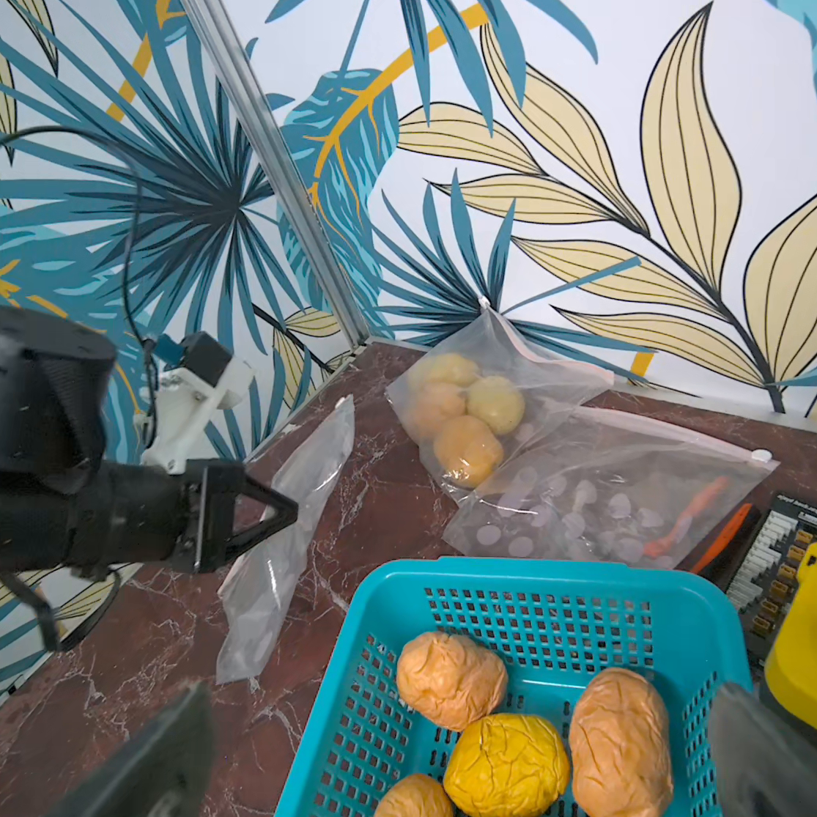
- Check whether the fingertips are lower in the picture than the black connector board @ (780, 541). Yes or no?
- Yes.
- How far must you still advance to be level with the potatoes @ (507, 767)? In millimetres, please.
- 133 millimetres.
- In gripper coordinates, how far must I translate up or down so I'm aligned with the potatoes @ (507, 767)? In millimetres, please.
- Down by 241 millimetres.
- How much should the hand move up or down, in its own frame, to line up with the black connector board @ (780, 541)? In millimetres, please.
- Down by 174 millimetres.
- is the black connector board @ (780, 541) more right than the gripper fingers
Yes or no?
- Yes.
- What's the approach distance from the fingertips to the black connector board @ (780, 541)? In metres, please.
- 0.266 metres.
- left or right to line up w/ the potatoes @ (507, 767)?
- Right.
